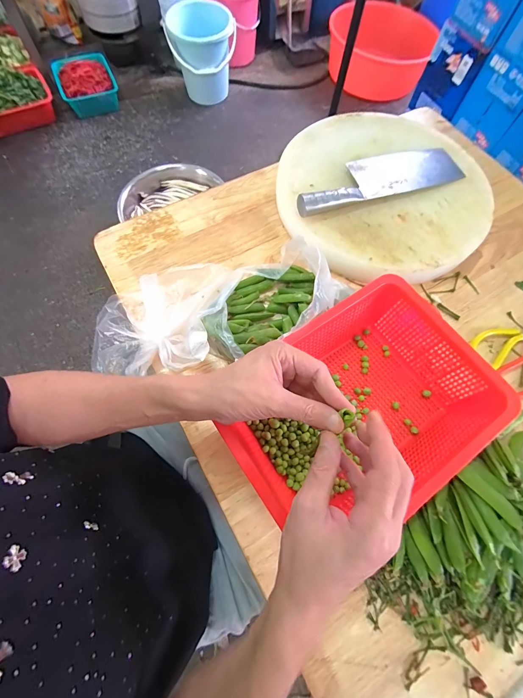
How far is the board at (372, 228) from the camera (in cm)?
51.0
